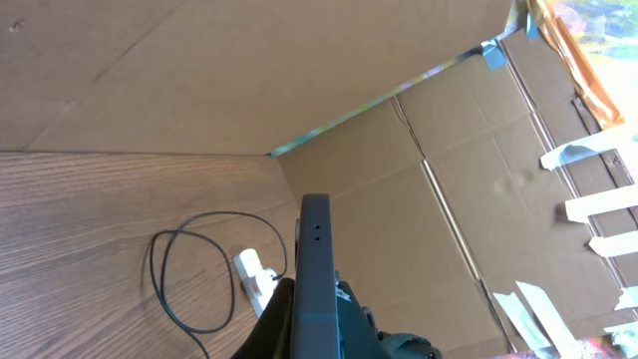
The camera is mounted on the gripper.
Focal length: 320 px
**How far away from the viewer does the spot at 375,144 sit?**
101.5 cm

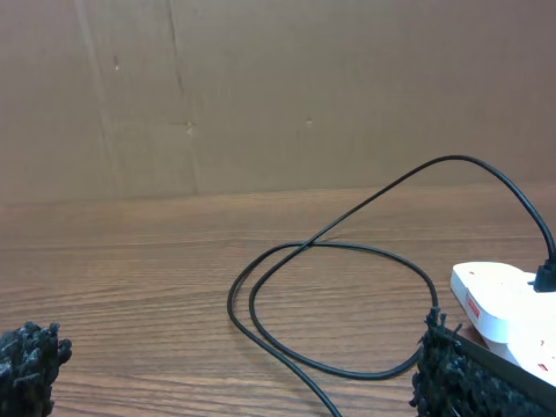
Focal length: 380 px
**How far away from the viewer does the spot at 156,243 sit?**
50.4 cm

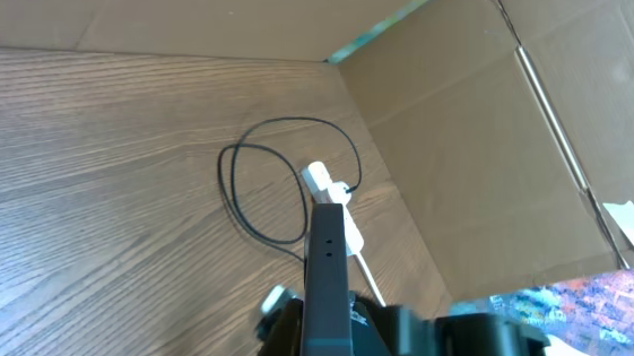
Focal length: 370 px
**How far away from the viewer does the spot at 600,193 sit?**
83.1 cm

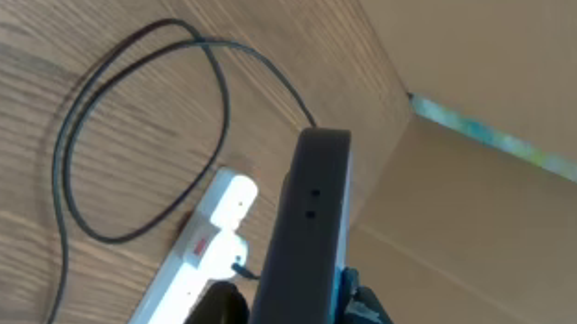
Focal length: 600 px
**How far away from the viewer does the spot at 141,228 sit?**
58.9 cm

